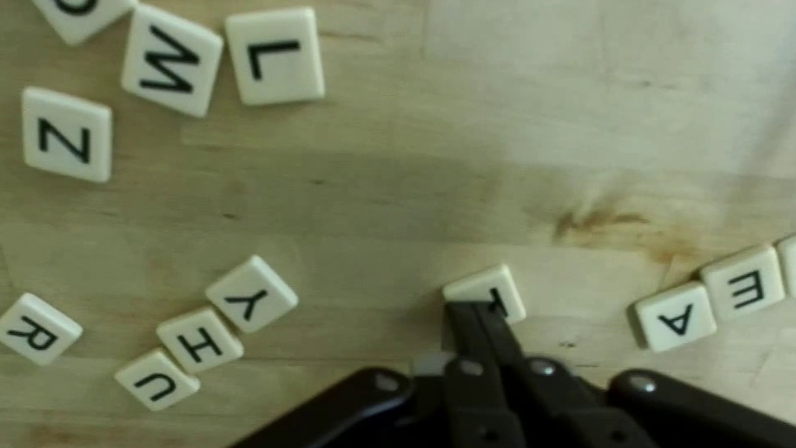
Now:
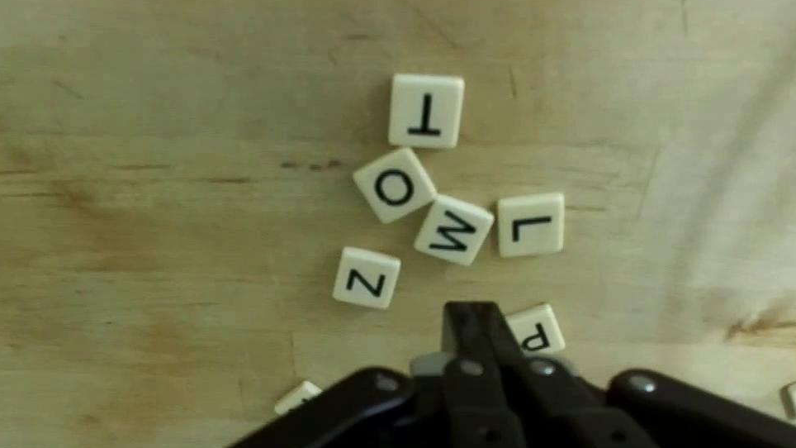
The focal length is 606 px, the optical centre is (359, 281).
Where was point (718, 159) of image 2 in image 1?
out of view
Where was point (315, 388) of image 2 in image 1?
[41, 303]
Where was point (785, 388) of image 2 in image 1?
[632, 306]
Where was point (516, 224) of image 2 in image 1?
[253, 51]
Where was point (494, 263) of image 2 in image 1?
[242, 118]
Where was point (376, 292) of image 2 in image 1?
[82, 155]
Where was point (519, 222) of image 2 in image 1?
[257, 49]
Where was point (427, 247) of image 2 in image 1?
[138, 86]
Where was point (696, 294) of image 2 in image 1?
[513, 173]
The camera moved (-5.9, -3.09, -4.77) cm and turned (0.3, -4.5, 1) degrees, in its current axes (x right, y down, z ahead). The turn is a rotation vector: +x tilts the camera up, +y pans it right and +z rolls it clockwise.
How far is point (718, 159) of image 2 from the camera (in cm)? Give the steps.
Same point in image 1: out of view, so can't triangulate
Depth ≈ 16.9 cm
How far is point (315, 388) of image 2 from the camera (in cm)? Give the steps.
Same point in image 1: (41, 303)
Lens distortion: small
Corrected for the turn = (41, 303) rotated by (-0.3, 4.5, -1) degrees = (100, 310)
Parallax in x = 100 − 315 = -215 px
Pixels from centre = 100 − 359 = -259 px
Depth = (focal length × move right − pixels from centre × move ahead) ÷ parallax = (606 × (-5.9) − (-259) × (-4.77)) ÷ (-215) = (-3575.4 − 1235.43) ÷ (-215) = -4810.83 ÷ (-215) = 22.4 cm
